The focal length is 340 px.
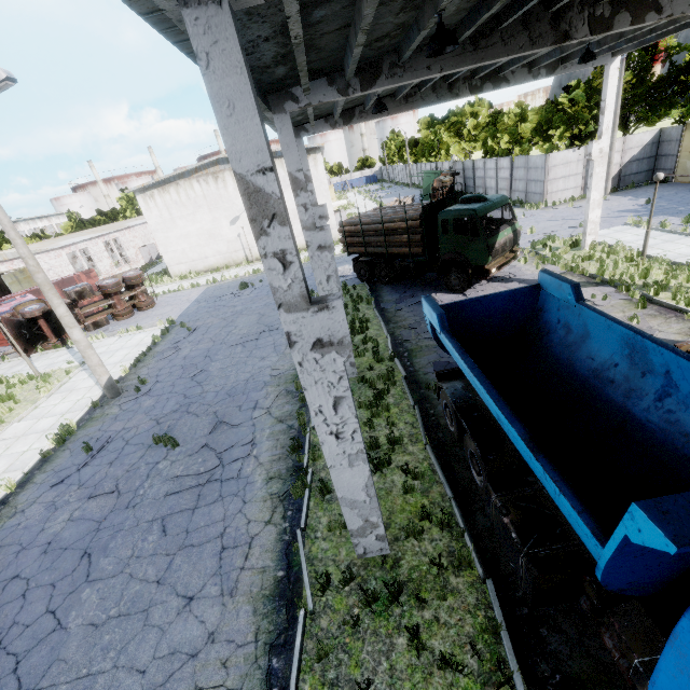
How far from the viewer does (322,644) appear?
513 cm

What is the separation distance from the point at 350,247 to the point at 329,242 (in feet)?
33.3

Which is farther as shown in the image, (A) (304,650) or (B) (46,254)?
(B) (46,254)

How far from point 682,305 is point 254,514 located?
14.2 meters

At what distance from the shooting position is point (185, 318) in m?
21.3

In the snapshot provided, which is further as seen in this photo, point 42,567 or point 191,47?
point 42,567

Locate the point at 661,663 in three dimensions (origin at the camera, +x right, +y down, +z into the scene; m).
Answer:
(2.26, 2.27, 2.46)

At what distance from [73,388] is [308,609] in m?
15.4

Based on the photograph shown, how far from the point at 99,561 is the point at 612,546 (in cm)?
915

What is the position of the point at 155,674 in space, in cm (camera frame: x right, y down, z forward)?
(-292, 509, 533)

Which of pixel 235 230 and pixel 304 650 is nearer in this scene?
pixel 304 650

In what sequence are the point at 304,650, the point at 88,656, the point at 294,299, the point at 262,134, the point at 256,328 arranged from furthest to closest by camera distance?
the point at 256,328 → the point at 88,656 → the point at 304,650 → the point at 294,299 → the point at 262,134

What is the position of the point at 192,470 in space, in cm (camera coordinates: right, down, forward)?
(-401, 331, 908)

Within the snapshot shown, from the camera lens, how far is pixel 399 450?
8.30 meters

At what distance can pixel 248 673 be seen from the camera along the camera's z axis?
5.10 metres

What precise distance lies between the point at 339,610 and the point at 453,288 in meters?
13.4

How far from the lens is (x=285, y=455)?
8766 millimetres

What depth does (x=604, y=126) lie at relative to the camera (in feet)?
48.8

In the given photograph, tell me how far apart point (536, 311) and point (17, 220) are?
93.2m

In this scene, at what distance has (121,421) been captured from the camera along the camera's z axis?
1218 centimetres

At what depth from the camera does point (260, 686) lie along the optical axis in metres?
4.91

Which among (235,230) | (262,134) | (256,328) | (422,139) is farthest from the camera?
(422,139)

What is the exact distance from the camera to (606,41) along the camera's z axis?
11.6m
